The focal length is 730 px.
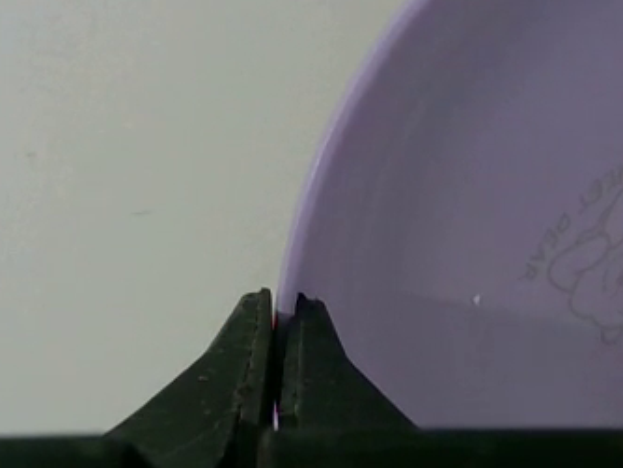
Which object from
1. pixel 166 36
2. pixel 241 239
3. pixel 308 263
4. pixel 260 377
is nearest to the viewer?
pixel 260 377

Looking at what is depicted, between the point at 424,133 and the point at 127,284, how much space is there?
292mm

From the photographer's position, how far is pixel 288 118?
39.6 centimetres

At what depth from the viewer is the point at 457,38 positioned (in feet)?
0.479

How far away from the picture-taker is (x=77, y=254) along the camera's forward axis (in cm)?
39.9

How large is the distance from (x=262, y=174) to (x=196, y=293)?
8.0 centimetres

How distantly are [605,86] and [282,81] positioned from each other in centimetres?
24.3

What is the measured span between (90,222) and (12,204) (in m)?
0.040

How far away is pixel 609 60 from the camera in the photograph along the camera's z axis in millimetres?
162

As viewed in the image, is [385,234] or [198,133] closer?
[385,234]

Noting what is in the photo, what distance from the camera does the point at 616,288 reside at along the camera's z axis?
0.624 feet

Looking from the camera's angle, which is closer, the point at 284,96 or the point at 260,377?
the point at 260,377

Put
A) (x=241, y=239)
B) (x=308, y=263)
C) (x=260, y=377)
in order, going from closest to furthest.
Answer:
(x=260, y=377) → (x=308, y=263) → (x=241, y=239)

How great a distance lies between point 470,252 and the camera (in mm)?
172

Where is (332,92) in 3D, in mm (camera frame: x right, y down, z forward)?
(12, -77, 396)

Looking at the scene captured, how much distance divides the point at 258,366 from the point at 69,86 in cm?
29.9

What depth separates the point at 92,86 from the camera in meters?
0.367

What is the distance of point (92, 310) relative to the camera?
1.357ft

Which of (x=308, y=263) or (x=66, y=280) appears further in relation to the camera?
(x=66, y=280)

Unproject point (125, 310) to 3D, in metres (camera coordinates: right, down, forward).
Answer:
(-0.106, 0.043, 0.418)

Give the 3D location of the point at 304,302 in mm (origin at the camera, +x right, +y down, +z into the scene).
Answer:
(-1, 12, 134)

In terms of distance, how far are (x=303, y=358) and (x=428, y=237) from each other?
0.069 meters

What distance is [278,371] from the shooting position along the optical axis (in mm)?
108
